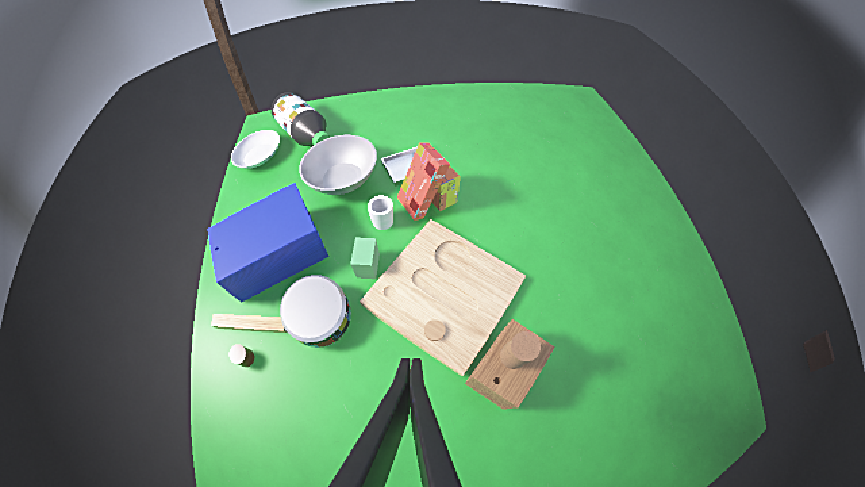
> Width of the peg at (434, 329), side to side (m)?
0.024
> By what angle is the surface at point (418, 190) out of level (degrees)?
66
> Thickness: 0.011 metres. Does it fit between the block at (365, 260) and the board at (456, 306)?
No.
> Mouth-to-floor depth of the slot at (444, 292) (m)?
0.004
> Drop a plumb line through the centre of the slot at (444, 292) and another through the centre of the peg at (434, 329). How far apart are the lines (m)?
0.051
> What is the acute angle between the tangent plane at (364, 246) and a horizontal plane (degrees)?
0
